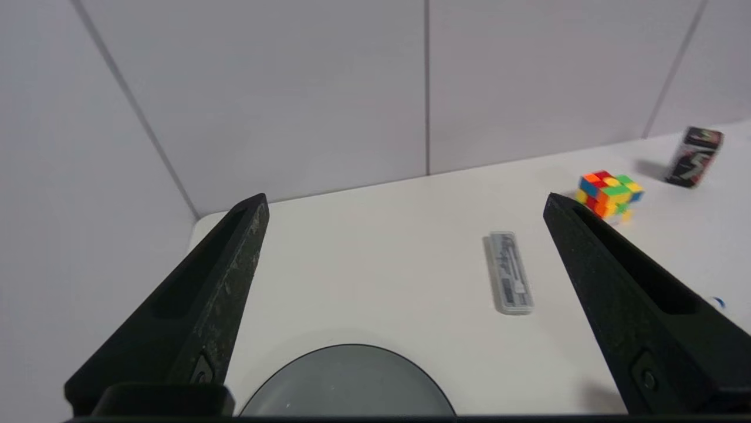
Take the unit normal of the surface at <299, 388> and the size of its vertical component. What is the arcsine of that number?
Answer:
about 74 deg
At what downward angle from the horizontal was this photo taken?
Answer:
about 43 deg
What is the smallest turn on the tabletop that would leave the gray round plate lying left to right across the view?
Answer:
about 2 deg
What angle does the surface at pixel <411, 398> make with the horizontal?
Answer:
about 17 deg
